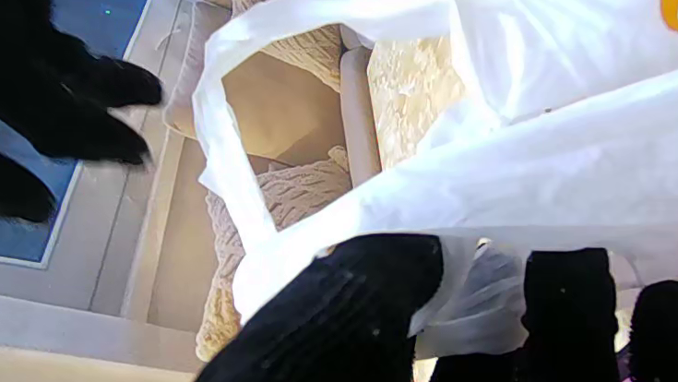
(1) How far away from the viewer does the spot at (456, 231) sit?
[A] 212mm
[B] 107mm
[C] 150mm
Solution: [B] 107mm
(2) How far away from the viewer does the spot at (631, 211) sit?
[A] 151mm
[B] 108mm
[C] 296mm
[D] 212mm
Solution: [B] 108mm
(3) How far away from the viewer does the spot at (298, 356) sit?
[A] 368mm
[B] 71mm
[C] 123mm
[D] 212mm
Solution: [B] 71mm
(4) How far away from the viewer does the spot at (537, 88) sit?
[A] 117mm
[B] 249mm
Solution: [A] 117mm
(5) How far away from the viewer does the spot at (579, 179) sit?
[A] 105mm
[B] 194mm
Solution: [A] 105mm
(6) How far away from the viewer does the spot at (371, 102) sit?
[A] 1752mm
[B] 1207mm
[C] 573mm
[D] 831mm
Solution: [D] 831mm
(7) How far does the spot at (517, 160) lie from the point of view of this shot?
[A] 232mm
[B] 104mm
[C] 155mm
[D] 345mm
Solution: [B] 104mm
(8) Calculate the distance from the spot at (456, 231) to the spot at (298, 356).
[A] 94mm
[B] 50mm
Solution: [B] 50mm
